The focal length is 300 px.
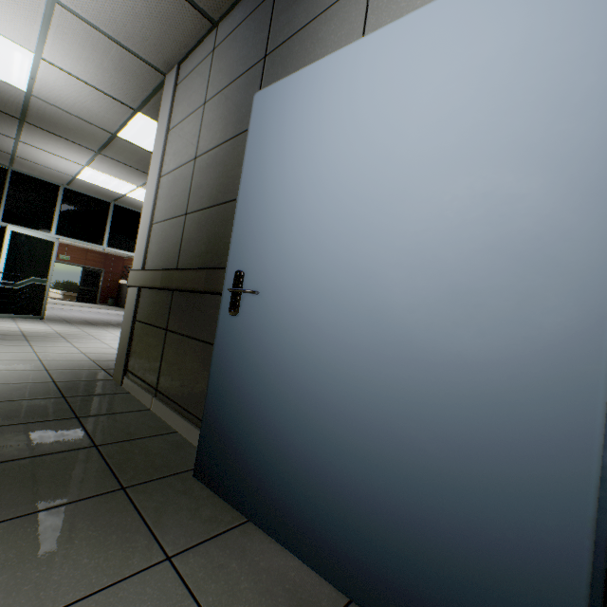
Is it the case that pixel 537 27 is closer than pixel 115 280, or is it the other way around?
pixel 537 27

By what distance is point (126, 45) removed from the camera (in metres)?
2.97

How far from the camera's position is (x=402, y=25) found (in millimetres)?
1124

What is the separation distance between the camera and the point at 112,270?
64.2 ft

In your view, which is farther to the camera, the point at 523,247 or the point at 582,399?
the point at 523,247

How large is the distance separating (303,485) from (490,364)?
0.78 meters

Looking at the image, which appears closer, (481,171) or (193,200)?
(481,171)

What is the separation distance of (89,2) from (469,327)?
12.7 ft

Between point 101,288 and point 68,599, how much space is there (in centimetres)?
2203

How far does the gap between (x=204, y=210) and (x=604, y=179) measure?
87.6 inches

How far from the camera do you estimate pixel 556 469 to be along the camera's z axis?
0.71 m

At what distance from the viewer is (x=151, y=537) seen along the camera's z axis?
3.73 ft

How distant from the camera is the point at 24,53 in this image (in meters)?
3.27

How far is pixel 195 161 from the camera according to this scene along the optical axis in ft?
8.39

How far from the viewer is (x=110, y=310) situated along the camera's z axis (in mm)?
14617

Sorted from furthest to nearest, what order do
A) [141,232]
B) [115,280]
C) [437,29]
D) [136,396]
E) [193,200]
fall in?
[115,280], [141,232], [136,396], [193,200], [437,29]

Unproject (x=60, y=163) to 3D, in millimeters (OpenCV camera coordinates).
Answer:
(-4891, -2812, 6102)

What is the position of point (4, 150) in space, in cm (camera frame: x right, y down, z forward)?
(-577, -295, 585)

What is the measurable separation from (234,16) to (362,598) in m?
3.63

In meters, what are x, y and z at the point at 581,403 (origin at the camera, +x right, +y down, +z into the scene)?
(0.64, 0.23, 0.70)

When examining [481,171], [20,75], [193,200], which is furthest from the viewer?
[20,75]

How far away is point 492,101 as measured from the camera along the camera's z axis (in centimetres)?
90

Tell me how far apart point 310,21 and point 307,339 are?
1.86 meters
